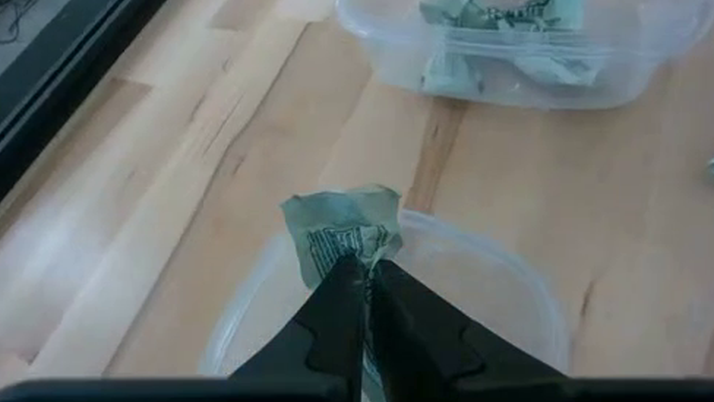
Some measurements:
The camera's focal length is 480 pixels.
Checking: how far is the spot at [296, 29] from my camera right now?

around 283 mm

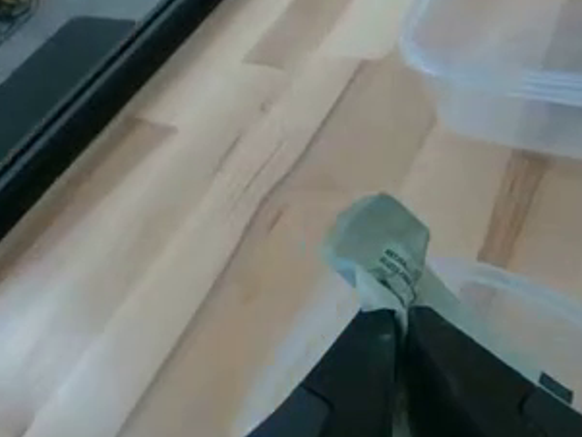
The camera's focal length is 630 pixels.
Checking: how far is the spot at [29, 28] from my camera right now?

around 2512 mm

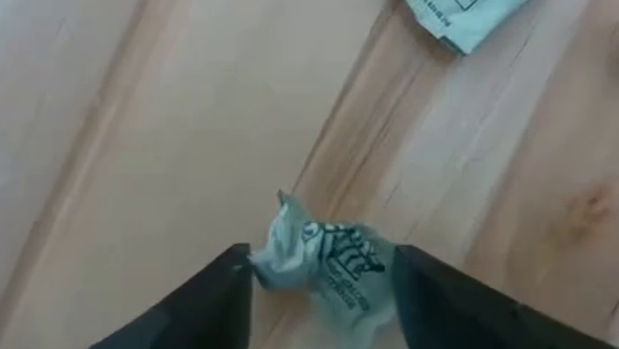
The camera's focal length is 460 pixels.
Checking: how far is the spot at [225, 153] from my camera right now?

around 114 mm

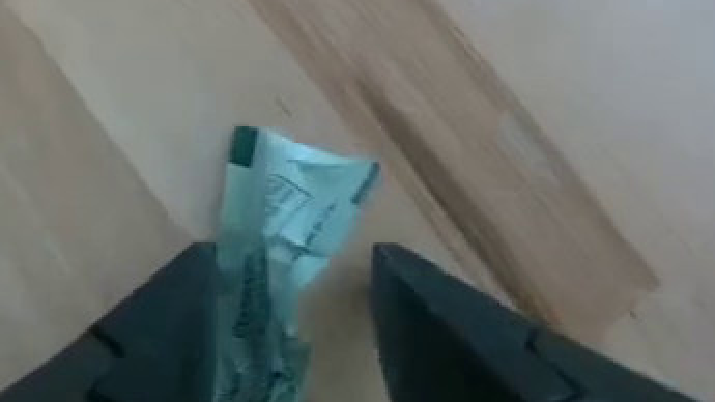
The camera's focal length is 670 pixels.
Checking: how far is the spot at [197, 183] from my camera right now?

around 112 mm

